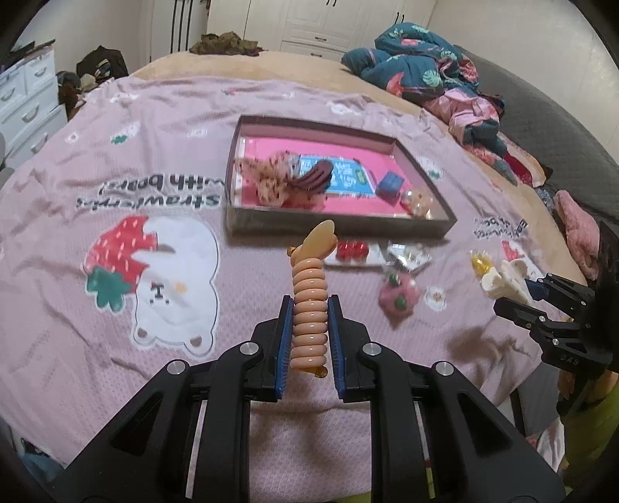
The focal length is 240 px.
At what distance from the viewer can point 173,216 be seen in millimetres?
231

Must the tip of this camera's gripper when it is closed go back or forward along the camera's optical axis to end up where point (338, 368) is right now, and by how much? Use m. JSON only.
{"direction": "back", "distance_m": 0.060}

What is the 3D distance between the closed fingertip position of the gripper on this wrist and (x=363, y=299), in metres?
0.107

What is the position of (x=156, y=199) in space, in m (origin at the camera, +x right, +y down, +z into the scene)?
(-0.181, -0.056, 0.237)

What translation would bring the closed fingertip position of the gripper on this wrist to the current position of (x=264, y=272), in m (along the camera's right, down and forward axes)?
(-0.041, -0.011, 0.086)

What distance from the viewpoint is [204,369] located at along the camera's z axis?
69 millimetres

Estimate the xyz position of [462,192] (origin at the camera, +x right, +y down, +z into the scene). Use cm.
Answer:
(32.3, -11.4, 41.6)

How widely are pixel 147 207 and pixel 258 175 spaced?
13.6 centimetres

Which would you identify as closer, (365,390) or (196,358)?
(365,390)

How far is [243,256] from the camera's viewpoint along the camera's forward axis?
0.223 metres

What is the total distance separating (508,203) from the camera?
0.449m

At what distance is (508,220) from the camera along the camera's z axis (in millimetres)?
419

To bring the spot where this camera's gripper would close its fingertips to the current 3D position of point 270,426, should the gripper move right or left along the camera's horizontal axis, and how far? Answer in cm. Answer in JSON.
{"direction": "left", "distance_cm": 2.8}

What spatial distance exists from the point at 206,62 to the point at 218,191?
959mm

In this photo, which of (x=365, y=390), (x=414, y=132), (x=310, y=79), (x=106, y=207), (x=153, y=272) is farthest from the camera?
(x=310, y=79)

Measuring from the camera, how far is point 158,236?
0.688 ft

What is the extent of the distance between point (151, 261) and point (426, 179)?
406 millimetres

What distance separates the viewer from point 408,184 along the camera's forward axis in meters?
0.386

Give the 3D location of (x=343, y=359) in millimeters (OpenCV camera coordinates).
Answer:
(12, 38, 74)

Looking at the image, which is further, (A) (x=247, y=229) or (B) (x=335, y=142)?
(B) (x=335, y=142)

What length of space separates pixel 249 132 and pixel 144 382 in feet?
1.236

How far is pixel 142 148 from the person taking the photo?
0.275 m

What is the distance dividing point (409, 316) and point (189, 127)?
0.427 metres

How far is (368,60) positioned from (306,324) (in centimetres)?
144.0

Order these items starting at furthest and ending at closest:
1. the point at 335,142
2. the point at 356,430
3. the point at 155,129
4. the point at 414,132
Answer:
the point at 414,132, the point at 335,142, the point at 155,129, the point at 356,430

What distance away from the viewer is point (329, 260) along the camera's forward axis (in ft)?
0.785

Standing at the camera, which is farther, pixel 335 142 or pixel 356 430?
pixel 335 142
